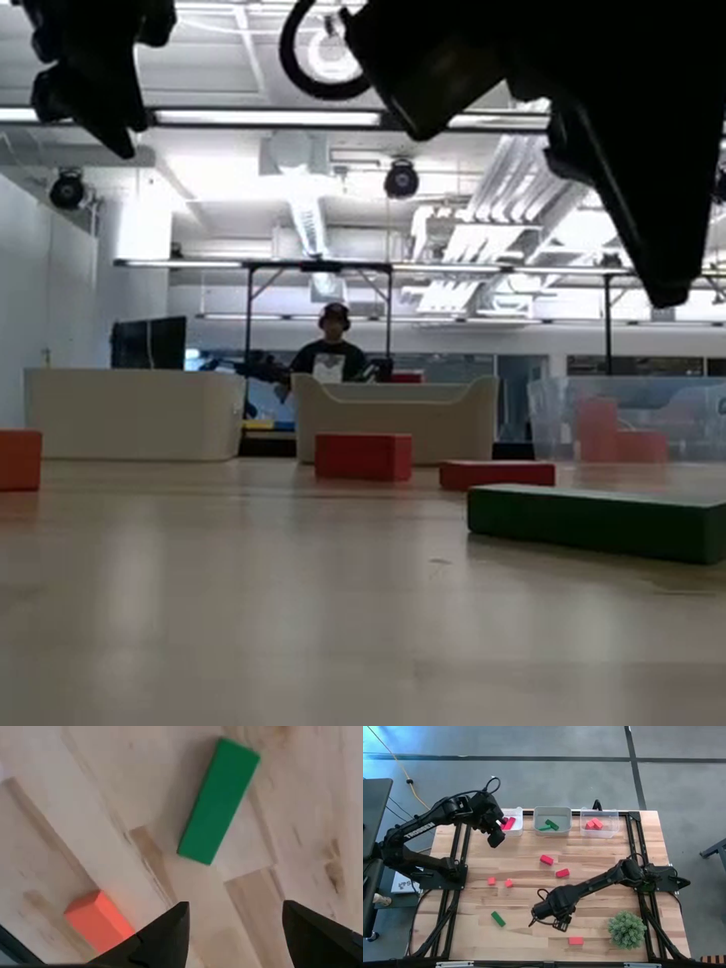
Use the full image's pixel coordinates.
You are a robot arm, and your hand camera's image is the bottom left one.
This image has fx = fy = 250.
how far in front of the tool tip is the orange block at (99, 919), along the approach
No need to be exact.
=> 7 cm
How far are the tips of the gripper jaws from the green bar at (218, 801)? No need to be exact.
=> 7 cm
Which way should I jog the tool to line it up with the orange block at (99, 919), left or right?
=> Left
